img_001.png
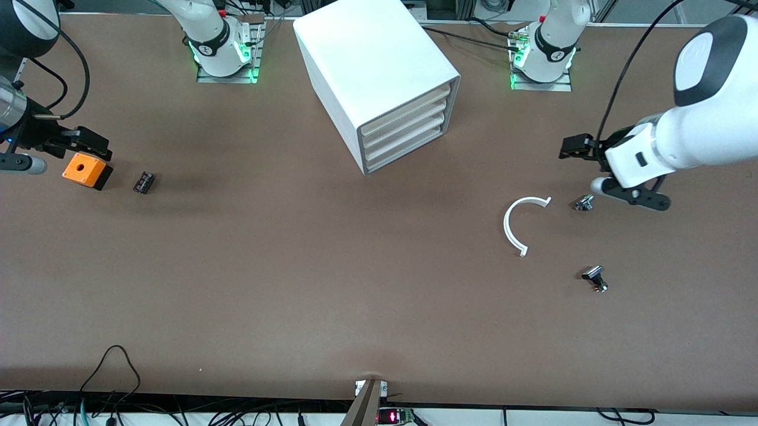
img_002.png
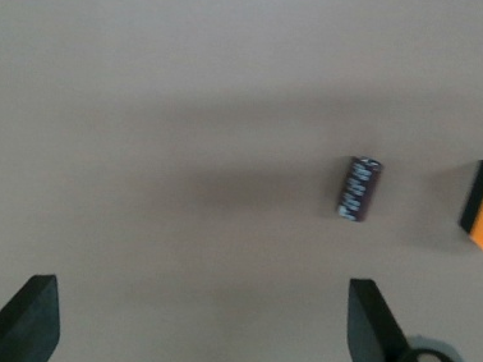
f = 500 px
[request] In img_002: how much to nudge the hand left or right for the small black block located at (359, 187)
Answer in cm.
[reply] right by 13.1
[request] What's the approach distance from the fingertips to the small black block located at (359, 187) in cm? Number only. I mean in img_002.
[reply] 32.0
